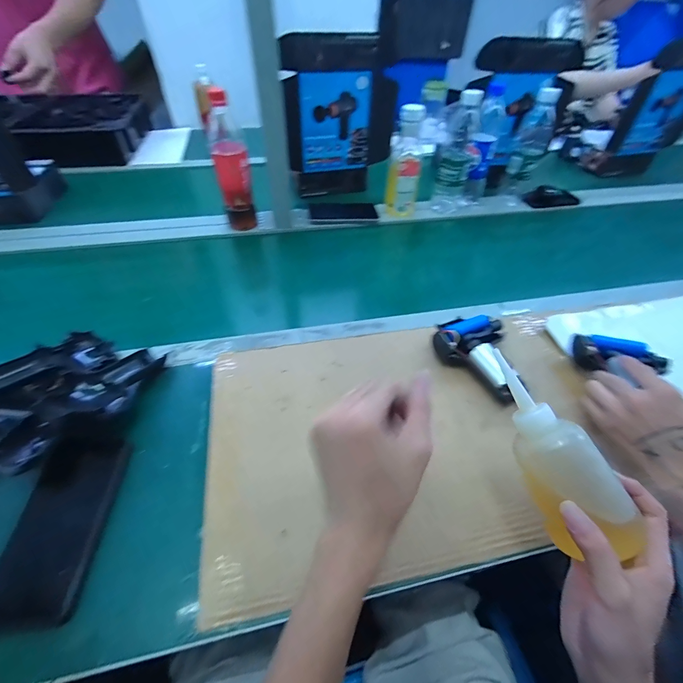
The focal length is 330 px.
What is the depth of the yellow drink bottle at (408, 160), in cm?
70.3
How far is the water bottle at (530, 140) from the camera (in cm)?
71.3
